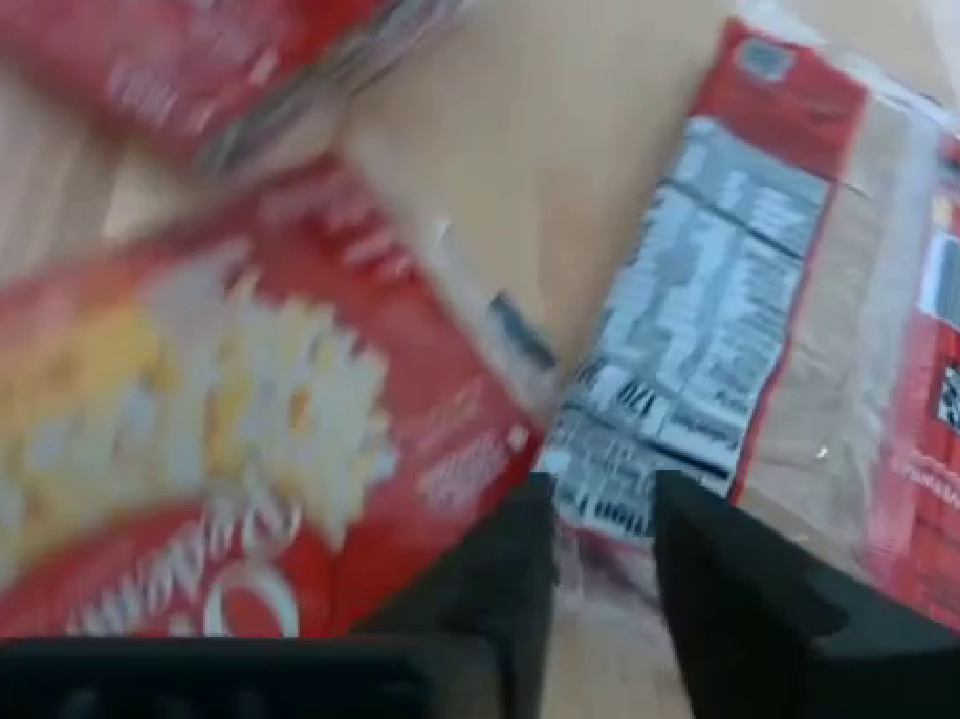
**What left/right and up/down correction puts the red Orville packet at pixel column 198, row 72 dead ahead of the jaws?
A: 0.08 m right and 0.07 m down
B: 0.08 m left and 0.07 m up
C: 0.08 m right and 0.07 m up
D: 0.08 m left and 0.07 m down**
B: 0.08 m left and 0.07 m up

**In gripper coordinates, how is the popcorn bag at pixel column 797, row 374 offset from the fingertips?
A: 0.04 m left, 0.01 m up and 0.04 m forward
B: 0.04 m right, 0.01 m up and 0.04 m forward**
B: 0.04 m right, 0.01 m up and 0.04 m forward

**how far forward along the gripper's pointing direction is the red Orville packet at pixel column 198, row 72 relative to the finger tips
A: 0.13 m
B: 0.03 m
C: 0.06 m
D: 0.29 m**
C: 0.06 m

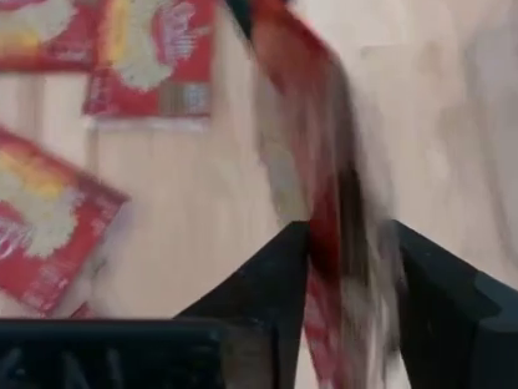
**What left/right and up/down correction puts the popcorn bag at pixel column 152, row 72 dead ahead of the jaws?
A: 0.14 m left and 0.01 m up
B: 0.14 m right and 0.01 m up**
A: 0.14 m left and 0.01 m up

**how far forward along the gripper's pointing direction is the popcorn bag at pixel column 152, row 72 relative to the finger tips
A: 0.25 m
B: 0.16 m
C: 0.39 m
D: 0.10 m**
A: 0.25 m

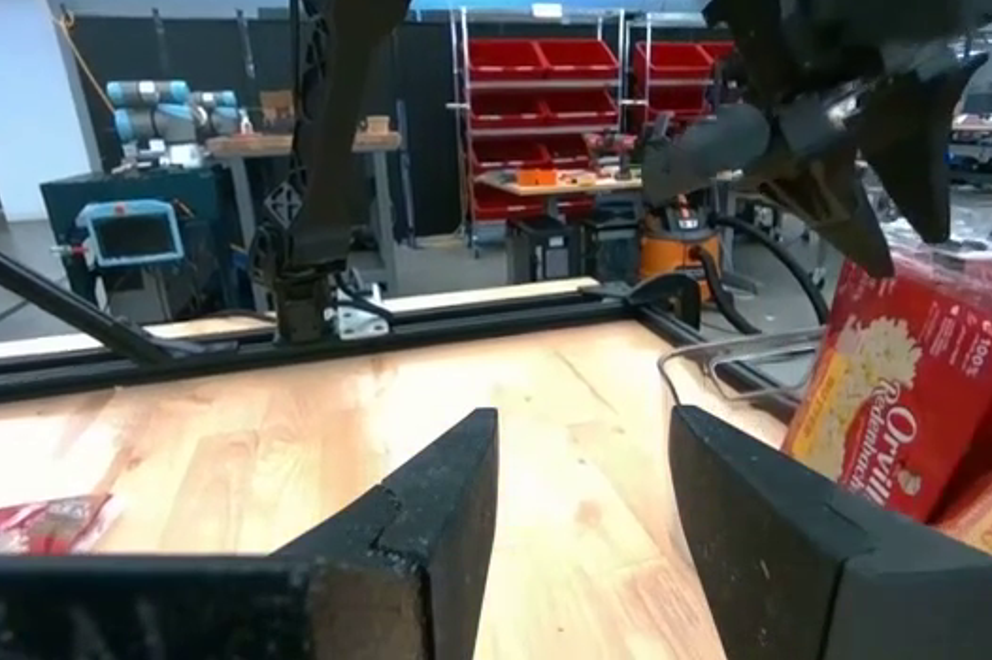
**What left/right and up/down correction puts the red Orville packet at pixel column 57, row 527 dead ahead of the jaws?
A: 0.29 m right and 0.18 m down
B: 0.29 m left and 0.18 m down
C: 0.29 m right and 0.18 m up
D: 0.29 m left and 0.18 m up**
B: 0.29 m left and 0.18 m down

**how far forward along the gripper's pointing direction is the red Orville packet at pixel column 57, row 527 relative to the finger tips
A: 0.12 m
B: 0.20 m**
B: 0.20 m

